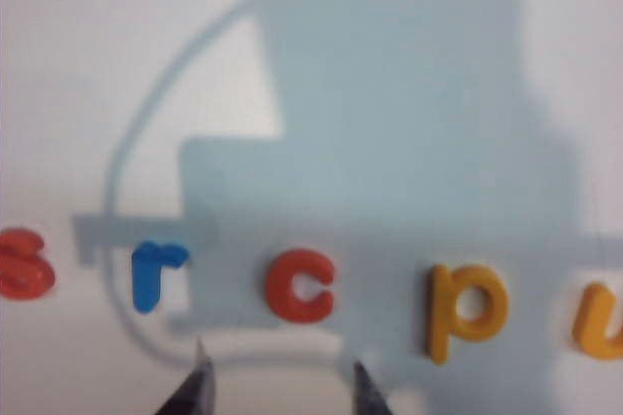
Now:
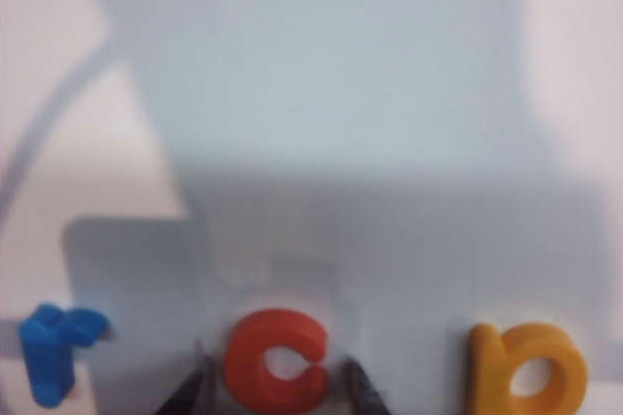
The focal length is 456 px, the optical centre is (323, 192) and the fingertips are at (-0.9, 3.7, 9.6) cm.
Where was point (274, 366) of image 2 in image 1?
[298, 288]
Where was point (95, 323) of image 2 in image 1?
[179, 255]
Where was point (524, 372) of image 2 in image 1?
[465, 297]
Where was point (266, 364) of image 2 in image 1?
[293, 285]
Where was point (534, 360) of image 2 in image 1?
[471, 288]
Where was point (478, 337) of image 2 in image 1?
[435, 273]
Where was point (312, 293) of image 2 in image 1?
[326, 238]
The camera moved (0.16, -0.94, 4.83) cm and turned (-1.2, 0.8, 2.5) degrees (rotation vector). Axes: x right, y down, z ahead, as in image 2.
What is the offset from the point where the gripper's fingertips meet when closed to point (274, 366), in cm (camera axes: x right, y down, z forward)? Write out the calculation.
In image 1: (298, 288)
Lens distortion: small
With the camera's turn undone = (298, 288) rotated by (1.2, -0.8, -2.5) degrees = (296, 279)
Parallax in y = 279 - 366 = -87 px
Pixels from centre = 279 - 192 = 87 px
Depth = (focal length * move down - pixels from centre * move ahead) / parallax = (456 * (-0.94) - 87 * 4.83) / (-87) = (-428.64 - 420.21) / (-87) = -848.85 / (-87) = 9.8 cm
Right of the camera = (x - centre x) * depth / focal length = (274 - 323) * 9.8 / 456 = -1.1 cm
Down from the camera = (y - centre y) * depth / focal length = (366 - 192) * 9.8 / 456 = 3.7 cm
Offset = (right, down, depth) - fingertips = (-1.1, 3.7, 9.8) - (-0.9, 3.7, 9.6) = (-0.2, 0.0, 0.2) cm
Between the fingers? yes
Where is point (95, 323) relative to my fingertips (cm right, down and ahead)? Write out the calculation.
In image 1: (179, 255)
Lens distortion: small
With the camera's turn undone = (179, 255) rotated by (1.2, -0.8, -2.5) degrees = (175, 252)
Parallax in x = 175 - 95 = 80 px
Pixels from centre = 175 - 323 = -148 px
Depth = (focal length * move right - pixels from centre * move ahead) / parallax = (456 * 0.16 - (-148) * 4.83) / 80 = (72.96 - (-714.84)) / 80 = 787.8 / 80 = 9.8 cm
Right of the camera = (x - centre x) * depth / focal length = (95 - 323) * 9.8 / 456 = -4.9 cm
Down from the camera = (y - centre y) * depth / focal length = (323 - 192) * 9.8 / 456 = 2.8 cm
Offset = (right, down, depth) - fingertips = (-4.9, 2.8, 9.8) - (-0.9, 3.7, 9.6) = (-4.0, -0.9, 0.2) cm
Between the fingers? maybe
